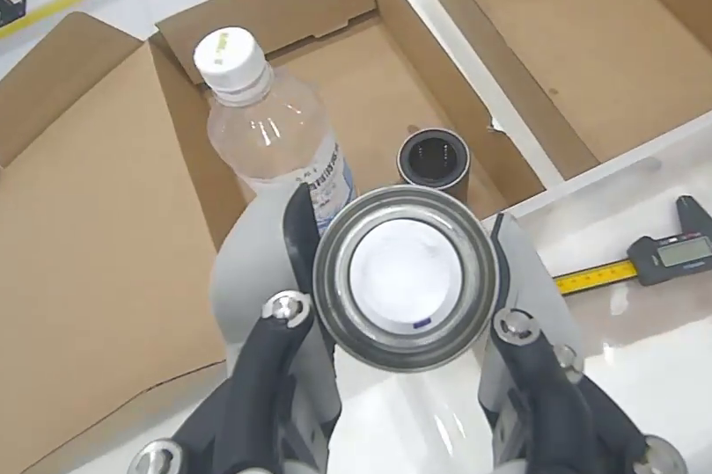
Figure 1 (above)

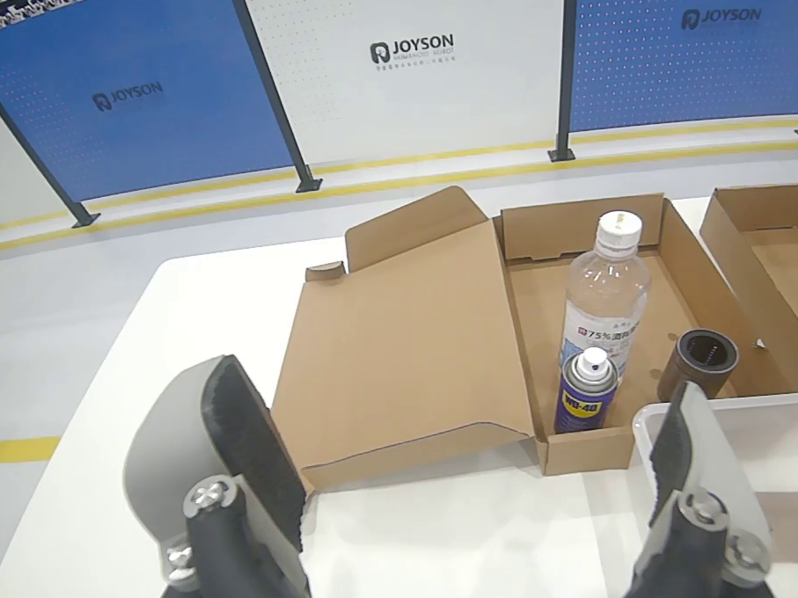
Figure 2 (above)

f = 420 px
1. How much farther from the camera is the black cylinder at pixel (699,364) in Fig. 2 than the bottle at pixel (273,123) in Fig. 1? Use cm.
13.0
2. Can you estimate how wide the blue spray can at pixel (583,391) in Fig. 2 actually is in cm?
4.3
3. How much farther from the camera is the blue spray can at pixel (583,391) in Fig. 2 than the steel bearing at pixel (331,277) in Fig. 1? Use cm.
21.4
